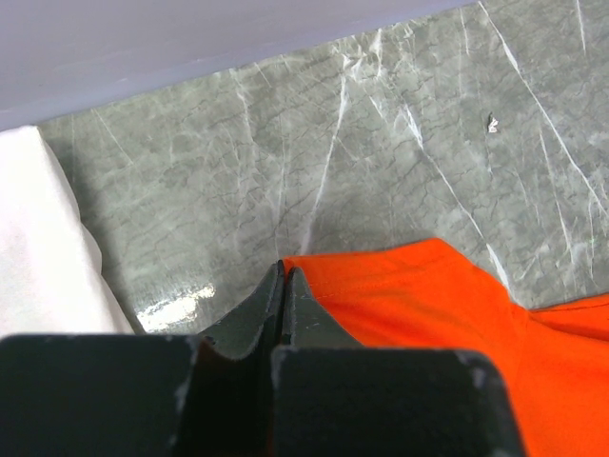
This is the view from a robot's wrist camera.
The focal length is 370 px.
<question>If I'm looking through this camera, how far away is the spot at pixel 248,252?</question>
<answer>22.3 centimetres</answer>
<question>is the camera less than 40 centimetres away from the spot at pixel 464,125</question>
<answer>Yes</answer>
<question>How far does the spot at pixel 382,166 lie from the point of view of this shot?</question>
<answer>24.5 centimetres</answer>
<question>What's the 3D distance the spot at pixel 112,13 to the spot at pixel 299,252?</question>
<answer>18.4 centimetres</answer>
<question>Give me the range from the camera to the spot at pixel 112,13.</question>
<answer>22.4 centimetres</answer>
